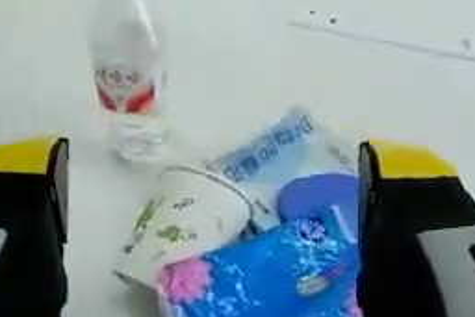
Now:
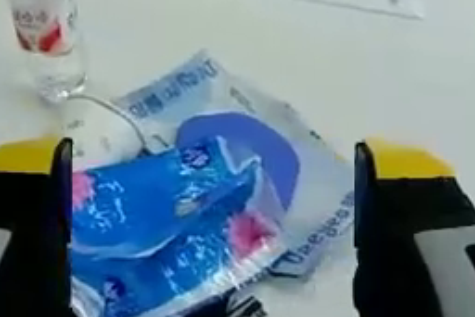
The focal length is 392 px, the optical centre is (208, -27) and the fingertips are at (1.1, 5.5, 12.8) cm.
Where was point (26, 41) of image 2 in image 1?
[111, 101]
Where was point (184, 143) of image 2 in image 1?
[293, 212]
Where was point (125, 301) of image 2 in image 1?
out of view
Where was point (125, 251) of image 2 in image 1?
out of view
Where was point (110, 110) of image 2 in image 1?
[213, 180]
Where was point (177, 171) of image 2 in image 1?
[293, 246]
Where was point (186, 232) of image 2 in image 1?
[315, 313]
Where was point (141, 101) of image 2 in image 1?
[236, 162]
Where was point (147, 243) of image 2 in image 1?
out of view
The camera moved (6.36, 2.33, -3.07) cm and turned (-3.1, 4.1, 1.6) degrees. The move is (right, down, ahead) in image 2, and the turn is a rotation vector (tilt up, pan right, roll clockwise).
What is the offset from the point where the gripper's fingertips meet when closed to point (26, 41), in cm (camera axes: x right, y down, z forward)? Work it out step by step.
Same point in image 1: (111, 101)
Lens distortion: too large to triangulate
Depth: about 29.7 cm
Right of the camera: about -15.1 cm
Down from the camera: about 5.7 cm
From the fingertips = (right, down, depth) - fingertips = (-15.1, 5.7, 29.7) - (1.1, 5.5, 12.8) = (-16.2, 0.2, 16.9) cm
Between the fingers? no
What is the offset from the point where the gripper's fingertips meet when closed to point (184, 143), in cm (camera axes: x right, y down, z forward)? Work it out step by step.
Same point in image 1: (293, 212)
Lens distortion: too large to triangulate
Depth: about 28.9 cm
Right of the camera: about -1.9 cm
Down from the camera: about 13.5 cm
From the fingertips = (right, down, depth) - fingertips = (-1.9, 13.5, 28.9) - (1.1, 5.5, 12.8) = (-3.0, 8.0, 16.1) cm
Between the fingers? no
